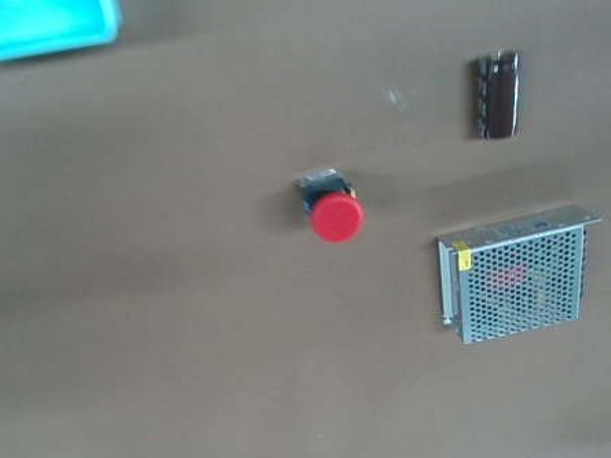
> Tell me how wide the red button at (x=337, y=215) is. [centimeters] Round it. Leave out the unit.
4
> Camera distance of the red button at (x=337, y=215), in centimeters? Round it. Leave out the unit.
40
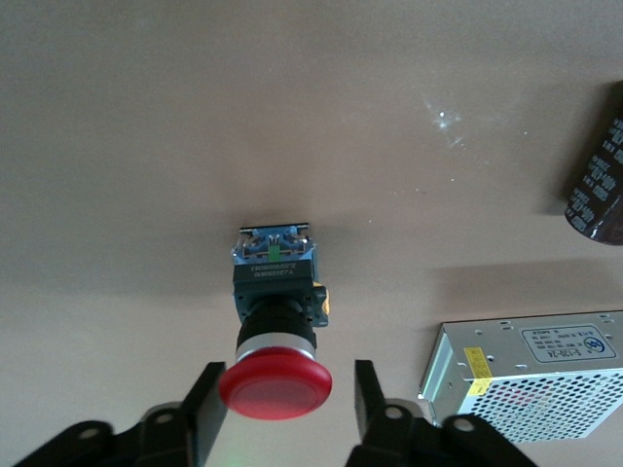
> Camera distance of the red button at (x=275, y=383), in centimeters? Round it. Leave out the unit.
12
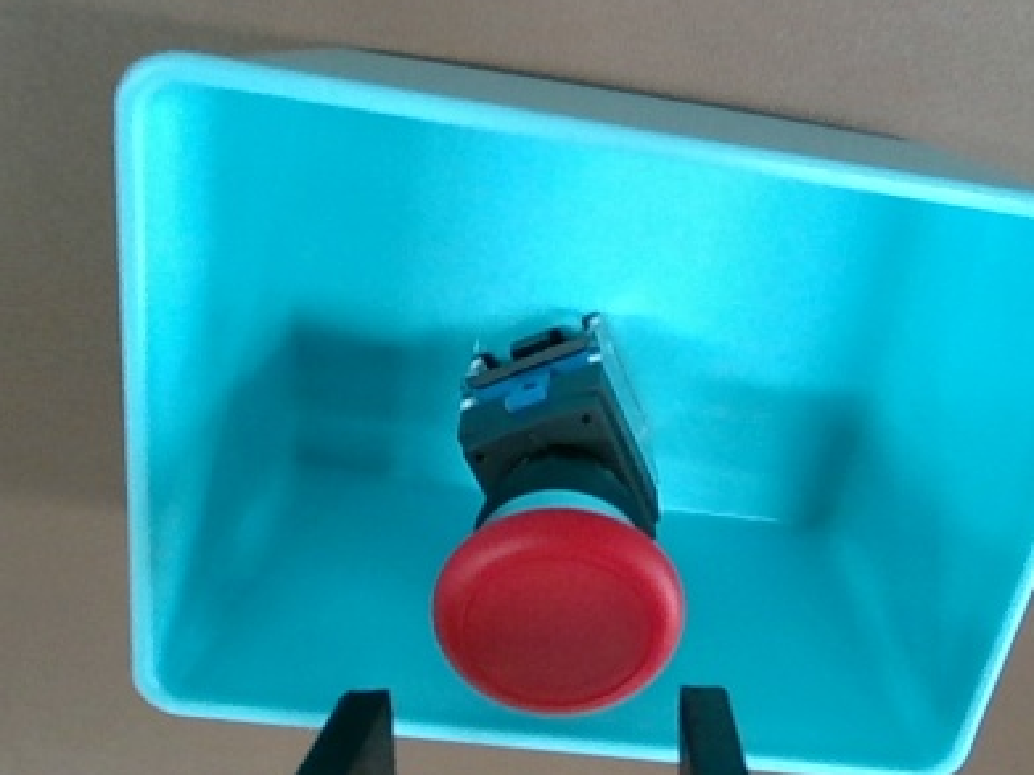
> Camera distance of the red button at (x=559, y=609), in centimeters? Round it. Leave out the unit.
16
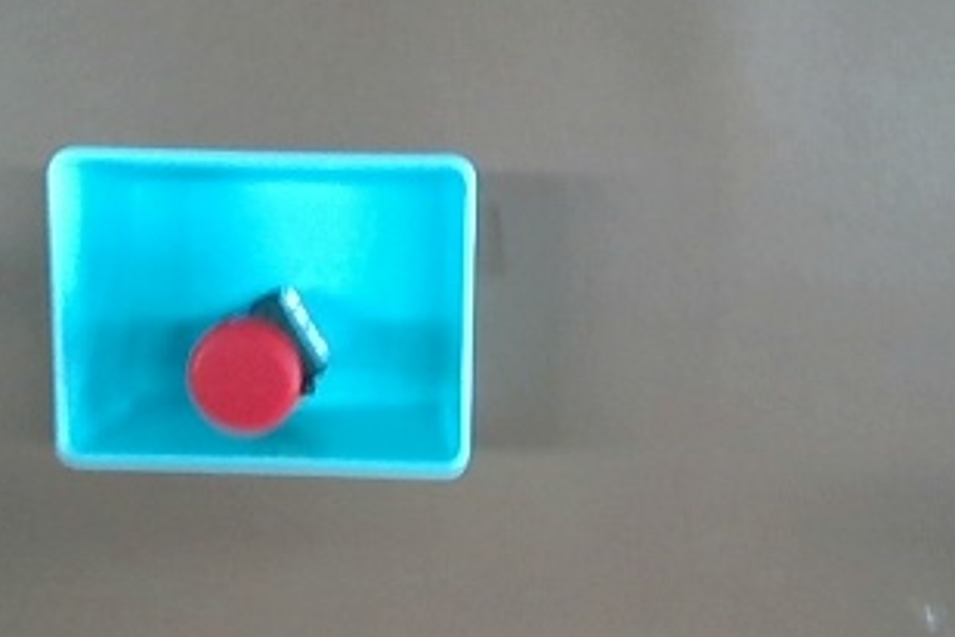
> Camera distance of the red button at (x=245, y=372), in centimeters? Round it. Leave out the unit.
41
